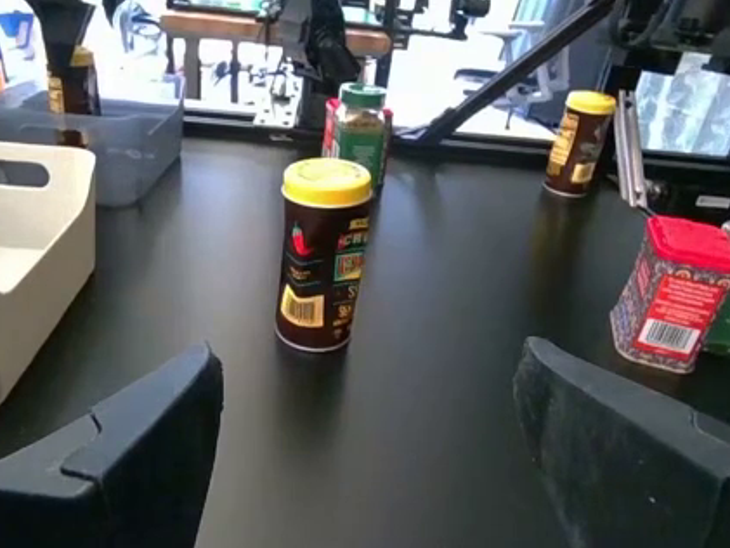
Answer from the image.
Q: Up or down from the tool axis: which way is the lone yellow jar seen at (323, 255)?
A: down
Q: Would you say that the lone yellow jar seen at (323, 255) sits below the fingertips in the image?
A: no
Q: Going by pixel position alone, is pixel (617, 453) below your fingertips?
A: yes
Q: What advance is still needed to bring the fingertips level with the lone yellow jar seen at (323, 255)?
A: 8.4 inches
